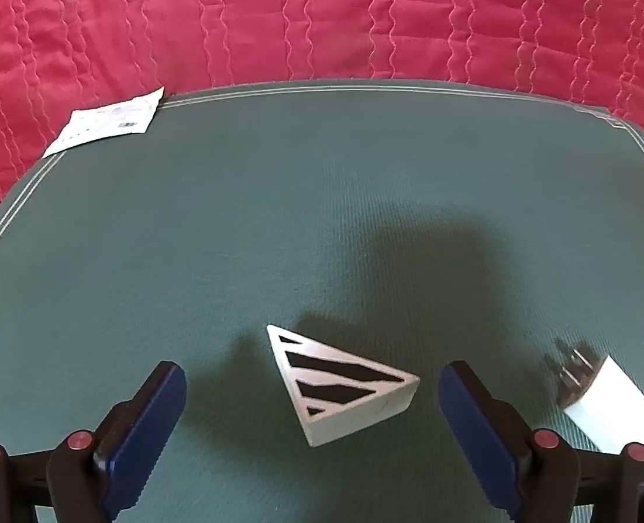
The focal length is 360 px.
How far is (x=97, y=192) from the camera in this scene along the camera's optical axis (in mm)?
256

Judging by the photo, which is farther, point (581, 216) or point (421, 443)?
point (581, 216)

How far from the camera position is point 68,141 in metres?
0.331

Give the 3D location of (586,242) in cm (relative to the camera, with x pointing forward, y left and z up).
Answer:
(19.6, -17.9, 1.3)

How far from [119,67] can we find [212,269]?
379mm

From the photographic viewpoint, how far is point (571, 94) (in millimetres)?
386

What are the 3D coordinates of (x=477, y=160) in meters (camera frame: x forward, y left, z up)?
(0.262, -0.125, 0.081)

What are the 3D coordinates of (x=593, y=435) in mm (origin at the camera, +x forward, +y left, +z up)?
(108, -117, -74)

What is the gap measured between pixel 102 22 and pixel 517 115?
519 mm

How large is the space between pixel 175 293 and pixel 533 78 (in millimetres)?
492

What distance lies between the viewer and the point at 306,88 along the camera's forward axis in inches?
14.89

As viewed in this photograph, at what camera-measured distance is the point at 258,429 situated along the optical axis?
0.432 ft

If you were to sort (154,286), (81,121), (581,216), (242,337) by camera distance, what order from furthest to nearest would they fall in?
(81,121), (581,216), (154,286), (242,337)

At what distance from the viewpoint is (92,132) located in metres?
0.336

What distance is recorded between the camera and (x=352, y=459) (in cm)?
12.2

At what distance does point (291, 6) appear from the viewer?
1.116 ft

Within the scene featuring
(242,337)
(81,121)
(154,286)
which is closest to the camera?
(242,337)

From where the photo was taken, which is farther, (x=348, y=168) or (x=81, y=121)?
(x=81, y=121)

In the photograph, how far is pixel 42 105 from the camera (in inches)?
15.14

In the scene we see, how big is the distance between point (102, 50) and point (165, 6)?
0.107 m

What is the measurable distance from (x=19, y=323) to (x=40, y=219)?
0.116 meters

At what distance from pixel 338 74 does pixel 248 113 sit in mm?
139

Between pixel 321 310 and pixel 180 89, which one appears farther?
pixel 180 89
